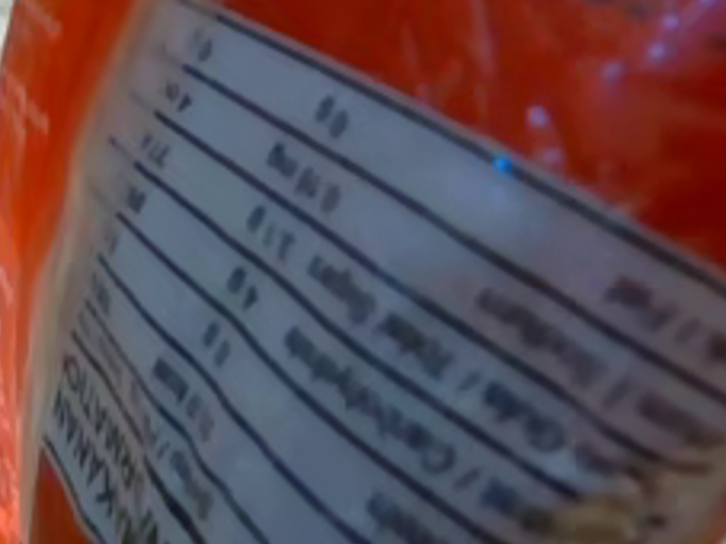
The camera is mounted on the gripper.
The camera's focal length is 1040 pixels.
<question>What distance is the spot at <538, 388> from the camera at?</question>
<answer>Depth: 0.062 metres.</answer>
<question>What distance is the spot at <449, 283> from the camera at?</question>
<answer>Depth: 0.063 metres.</answer>
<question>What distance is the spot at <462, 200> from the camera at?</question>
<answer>Depth: 0.063 metres.</answer>
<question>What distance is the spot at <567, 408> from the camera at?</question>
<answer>Depth: 0.062 metres.</answer>
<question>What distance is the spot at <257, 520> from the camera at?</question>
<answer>Depth: 0.065 metres.</answer>
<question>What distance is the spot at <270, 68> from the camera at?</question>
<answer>Depth: 0.070 metres.</answer>
